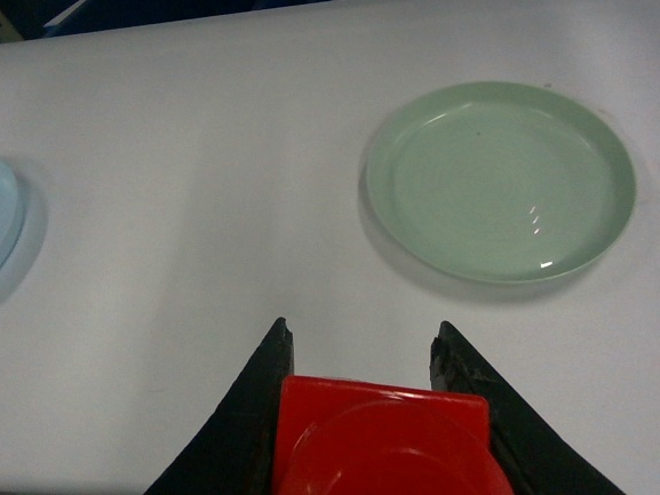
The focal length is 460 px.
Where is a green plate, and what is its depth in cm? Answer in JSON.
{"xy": [500, 181], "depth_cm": 34.2}
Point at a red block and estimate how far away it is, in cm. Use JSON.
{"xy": [388, 438], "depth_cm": 6.4}
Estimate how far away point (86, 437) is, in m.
0.291
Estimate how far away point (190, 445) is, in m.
0.066
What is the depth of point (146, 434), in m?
0.286
